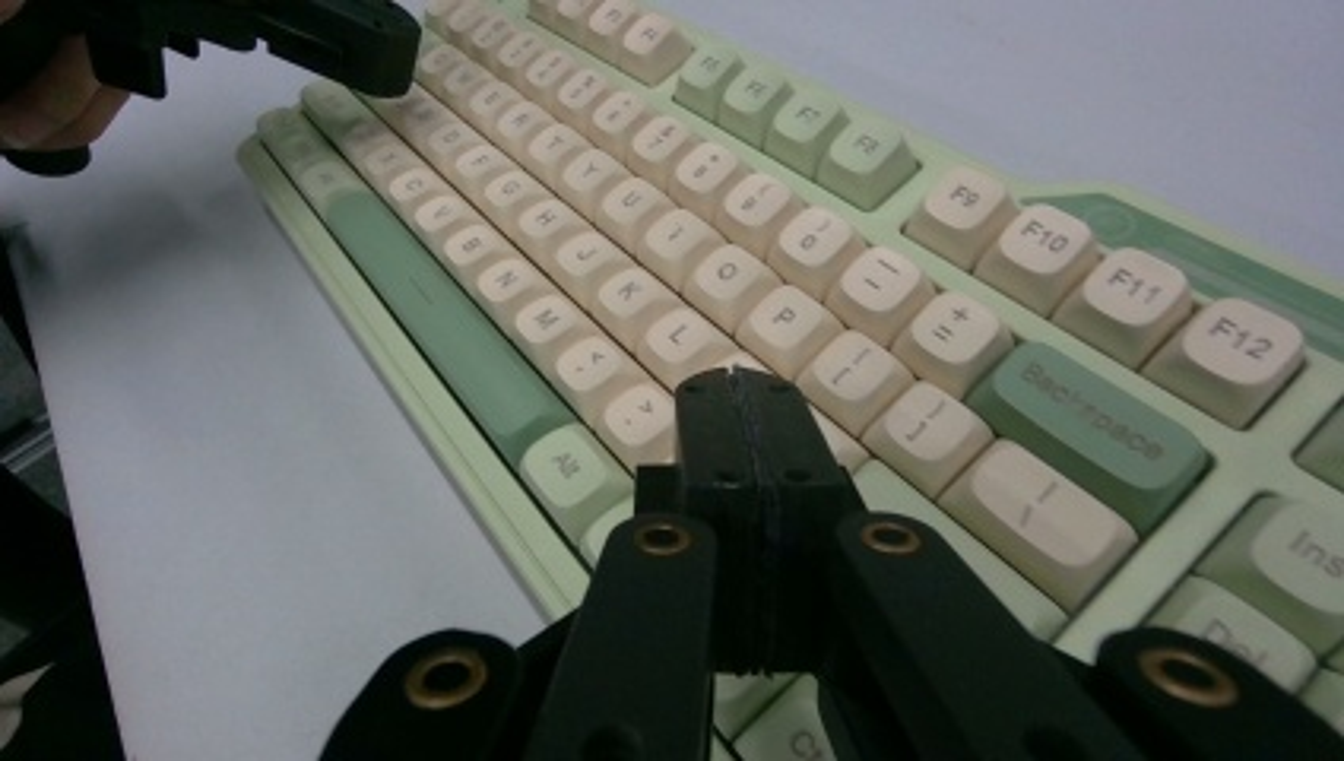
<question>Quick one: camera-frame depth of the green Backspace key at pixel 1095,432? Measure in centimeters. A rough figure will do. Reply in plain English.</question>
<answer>From where the picture was taken, the green Backspace key at pixel 1095,432 is about 12 cm away.</answer>
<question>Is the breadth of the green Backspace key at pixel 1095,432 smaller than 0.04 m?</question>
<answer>yes</answer>
